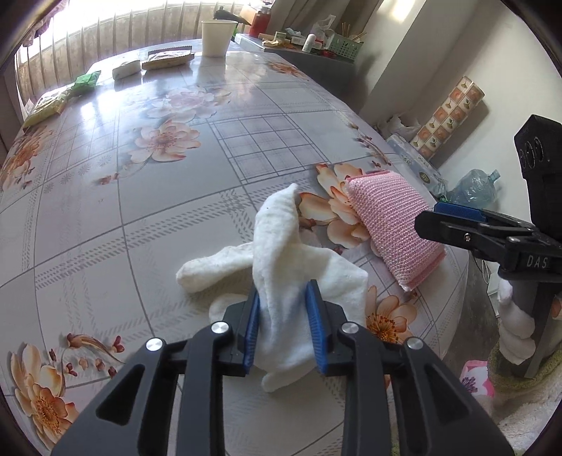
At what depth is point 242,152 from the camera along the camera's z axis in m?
0.19

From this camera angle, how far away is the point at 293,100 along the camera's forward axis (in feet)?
0.86

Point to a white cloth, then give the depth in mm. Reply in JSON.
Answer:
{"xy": [277, 255], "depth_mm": 113}

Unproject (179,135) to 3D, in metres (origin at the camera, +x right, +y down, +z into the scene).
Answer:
(-0.099, -0.100, 0.179)

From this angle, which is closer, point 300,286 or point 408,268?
point 300,286

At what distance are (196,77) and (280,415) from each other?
405mm

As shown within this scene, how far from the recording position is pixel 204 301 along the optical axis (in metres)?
0.12

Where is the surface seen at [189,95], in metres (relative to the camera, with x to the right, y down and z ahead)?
(-0.118, -0.183, 0.218)

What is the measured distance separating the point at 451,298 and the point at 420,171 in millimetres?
1281

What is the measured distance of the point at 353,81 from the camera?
1.02m

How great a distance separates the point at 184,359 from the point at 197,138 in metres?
0.19

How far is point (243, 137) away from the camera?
19.7 centimetres

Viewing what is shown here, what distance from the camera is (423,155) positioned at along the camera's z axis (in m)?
1.18

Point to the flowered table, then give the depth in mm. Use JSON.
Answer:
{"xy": [140, 210], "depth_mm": 135}

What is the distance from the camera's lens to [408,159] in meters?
1.14

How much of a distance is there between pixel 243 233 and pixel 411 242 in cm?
13.0

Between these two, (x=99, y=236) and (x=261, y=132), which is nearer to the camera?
(x=99, y=236)

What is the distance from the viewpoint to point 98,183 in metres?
0.13

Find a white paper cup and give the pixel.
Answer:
(216, 36)

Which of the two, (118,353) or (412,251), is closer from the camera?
(118,353)
